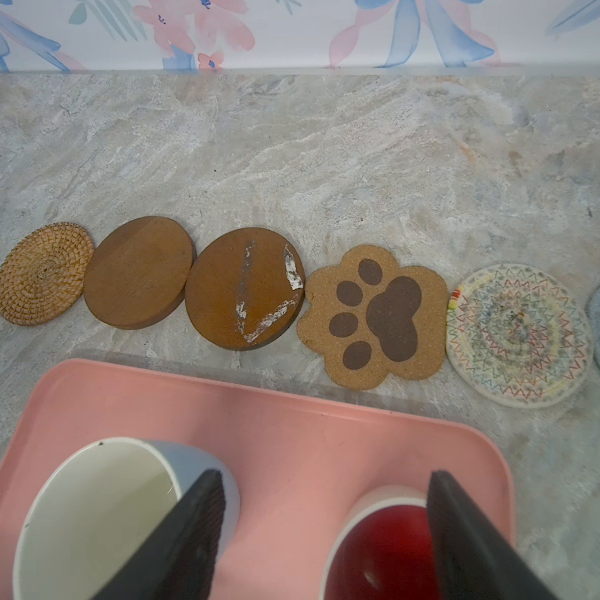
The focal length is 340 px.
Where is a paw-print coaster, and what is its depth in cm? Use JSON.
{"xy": [372, 324], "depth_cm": 29.0}
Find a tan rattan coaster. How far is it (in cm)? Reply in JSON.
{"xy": [42, 271], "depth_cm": 35.4}
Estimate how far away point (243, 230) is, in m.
0.337
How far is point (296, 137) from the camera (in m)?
0.387
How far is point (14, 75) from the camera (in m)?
0.499
